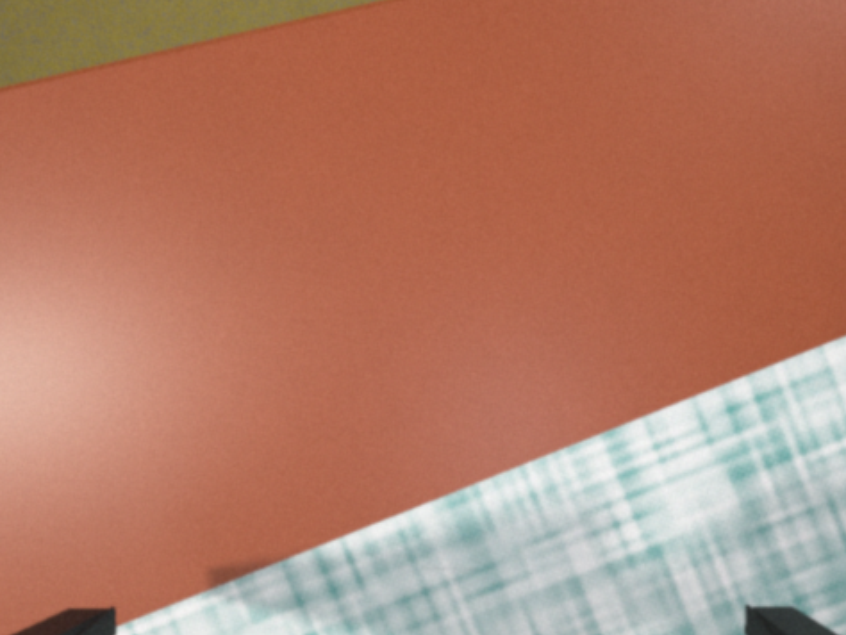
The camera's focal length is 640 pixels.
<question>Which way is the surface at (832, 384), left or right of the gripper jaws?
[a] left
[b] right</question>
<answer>b</answer>
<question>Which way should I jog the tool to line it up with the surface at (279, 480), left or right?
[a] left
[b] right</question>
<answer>a</answer>
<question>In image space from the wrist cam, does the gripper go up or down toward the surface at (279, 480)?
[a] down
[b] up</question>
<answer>b</answer>
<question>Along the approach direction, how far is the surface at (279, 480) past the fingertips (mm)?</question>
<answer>18 mm</answer>
